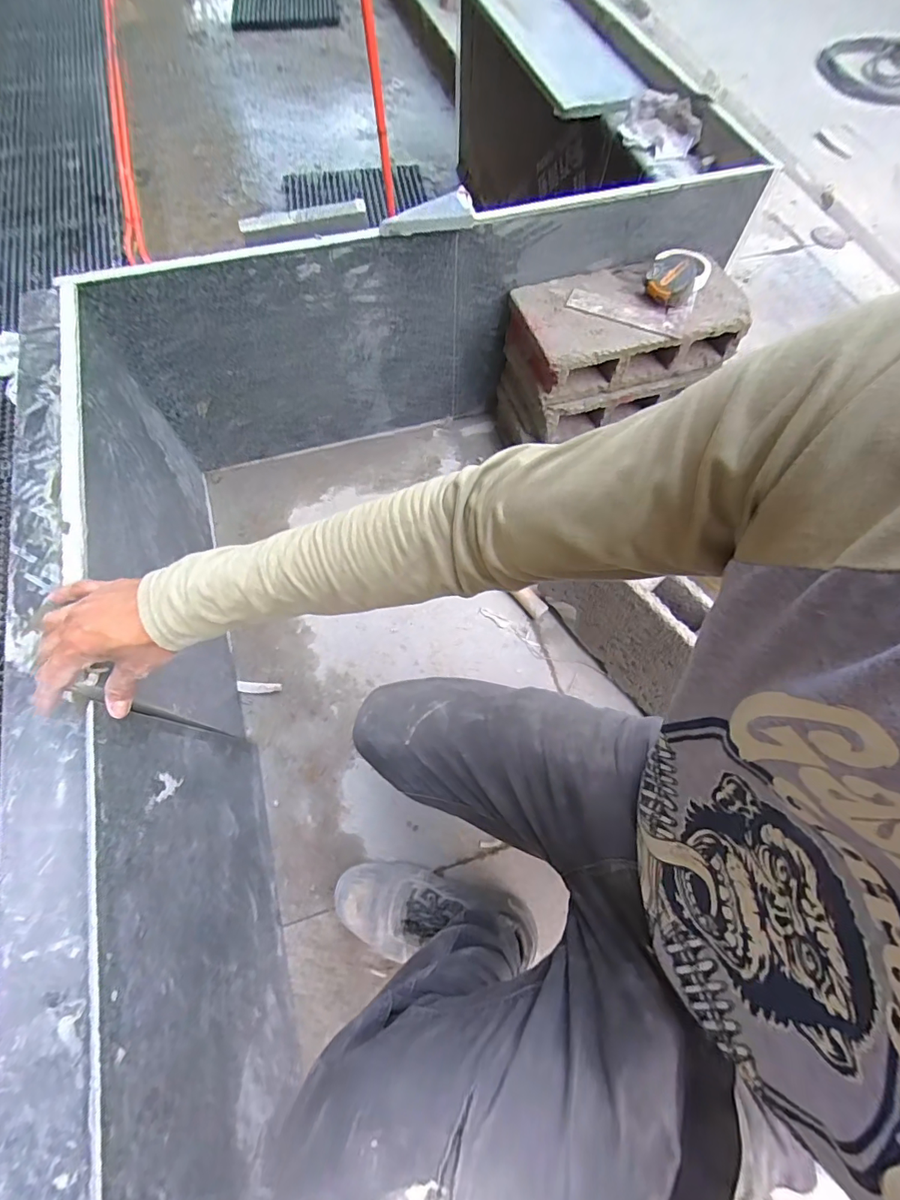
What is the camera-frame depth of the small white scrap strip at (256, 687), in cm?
82.3
